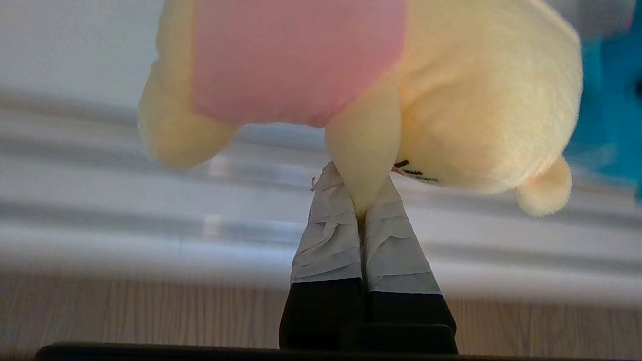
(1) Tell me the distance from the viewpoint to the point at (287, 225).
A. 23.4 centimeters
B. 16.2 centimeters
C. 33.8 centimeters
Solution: A. 23.4 centimeters
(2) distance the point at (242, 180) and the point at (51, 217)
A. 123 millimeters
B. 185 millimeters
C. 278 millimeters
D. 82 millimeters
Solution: A. 123 millimeters
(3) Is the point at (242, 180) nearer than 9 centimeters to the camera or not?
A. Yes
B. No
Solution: B. No
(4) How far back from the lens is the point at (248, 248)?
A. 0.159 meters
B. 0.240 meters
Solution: B. 0.240 meters
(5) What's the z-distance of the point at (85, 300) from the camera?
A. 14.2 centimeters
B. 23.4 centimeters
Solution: B. 23.4 centimeters
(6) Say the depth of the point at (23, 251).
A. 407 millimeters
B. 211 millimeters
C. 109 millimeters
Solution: B. 211 millimeters
